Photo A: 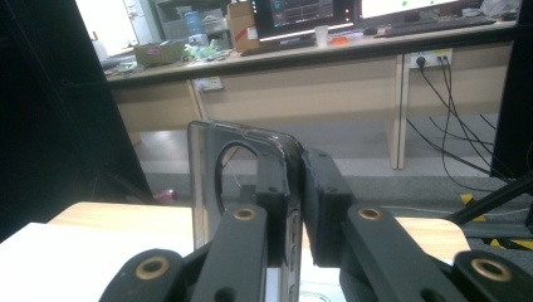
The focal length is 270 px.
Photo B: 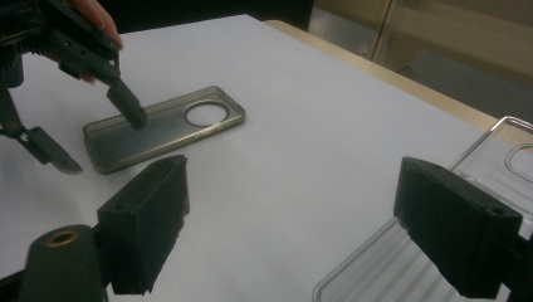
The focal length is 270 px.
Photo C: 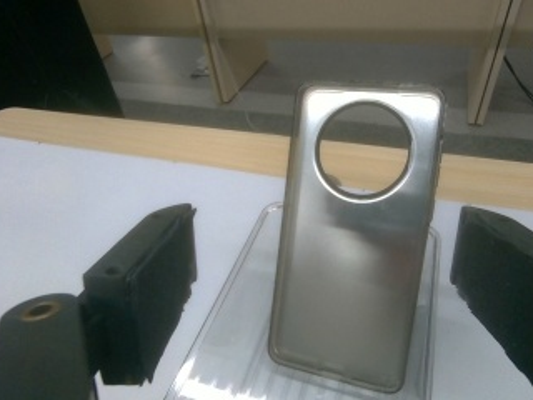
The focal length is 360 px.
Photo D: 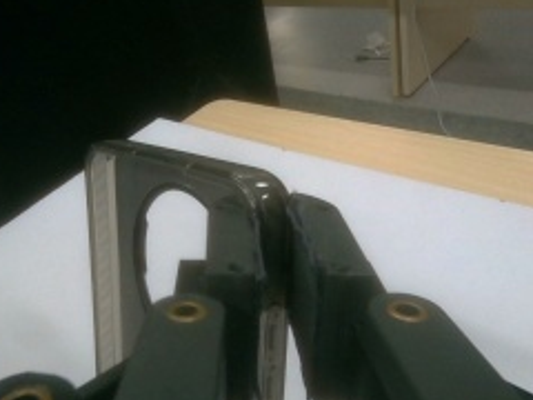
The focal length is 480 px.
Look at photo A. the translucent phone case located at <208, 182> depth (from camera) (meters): 0.17
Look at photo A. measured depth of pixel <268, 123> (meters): 1.71
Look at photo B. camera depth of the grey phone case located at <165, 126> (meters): 0.31
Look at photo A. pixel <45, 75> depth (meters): 1.23
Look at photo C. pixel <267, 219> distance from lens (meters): 0.32
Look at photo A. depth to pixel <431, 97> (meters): 1.38
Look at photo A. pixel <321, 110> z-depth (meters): 1.58
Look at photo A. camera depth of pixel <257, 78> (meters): 1.57
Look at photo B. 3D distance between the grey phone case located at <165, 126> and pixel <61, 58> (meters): 0.12
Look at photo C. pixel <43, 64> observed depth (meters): 1.37
